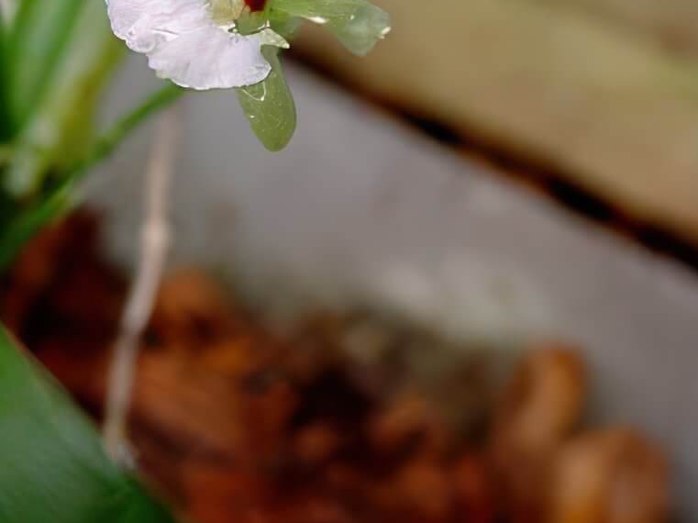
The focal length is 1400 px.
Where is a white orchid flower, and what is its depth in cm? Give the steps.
Location: (242, 14)
Edge pixels: (119, 38), (383, 11)
Apparent size = sqrt((383 - 119)^2 + (38 - 11)^2) = 265 px
Real size ≈ 1.5 cm
Distance = focal length * real size / apparent size = 1400 * 1.5 / 265 = 7.9 cm
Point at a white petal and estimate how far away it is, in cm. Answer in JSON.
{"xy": [210, 60], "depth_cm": 7.7}
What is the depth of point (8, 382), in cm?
7.2
